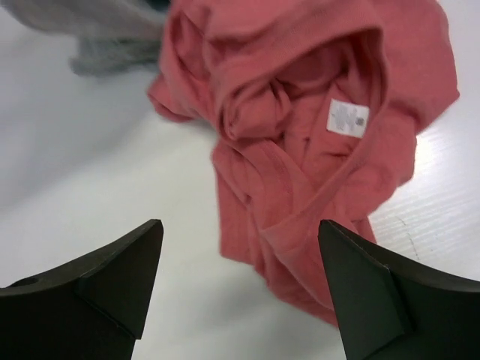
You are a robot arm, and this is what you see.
1. Locate a white label with one point.
<347, 118>
